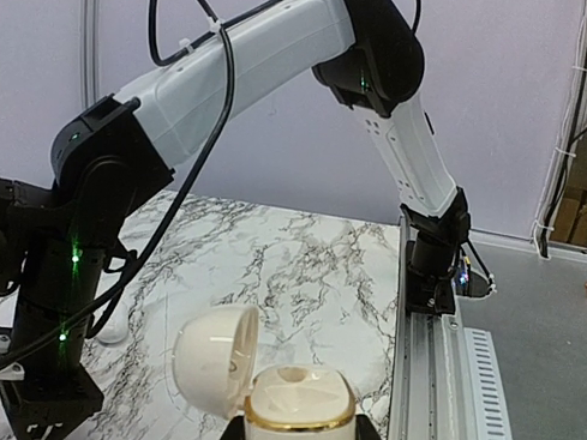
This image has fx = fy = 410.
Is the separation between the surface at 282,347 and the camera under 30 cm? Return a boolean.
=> false
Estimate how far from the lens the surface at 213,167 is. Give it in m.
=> Close to 0.844 m.
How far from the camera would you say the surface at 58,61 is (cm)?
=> Approximately 72.9 cm.
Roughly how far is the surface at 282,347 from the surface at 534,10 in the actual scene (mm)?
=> That's roughly 686 mm.
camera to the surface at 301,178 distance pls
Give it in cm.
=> Estimated at 80.5 cm.
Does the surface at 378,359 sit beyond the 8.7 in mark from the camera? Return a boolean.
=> true
